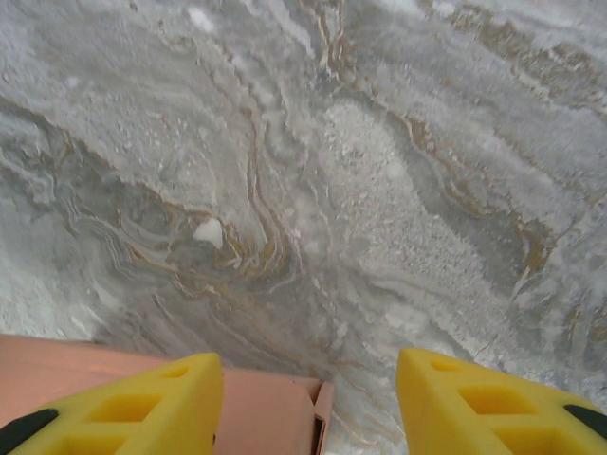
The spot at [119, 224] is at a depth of 10 in.
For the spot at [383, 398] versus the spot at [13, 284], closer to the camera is the spot at [383, 398].
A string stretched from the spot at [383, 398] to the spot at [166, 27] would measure 12 in.
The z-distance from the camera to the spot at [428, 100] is 10 in.
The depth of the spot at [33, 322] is 10 in.
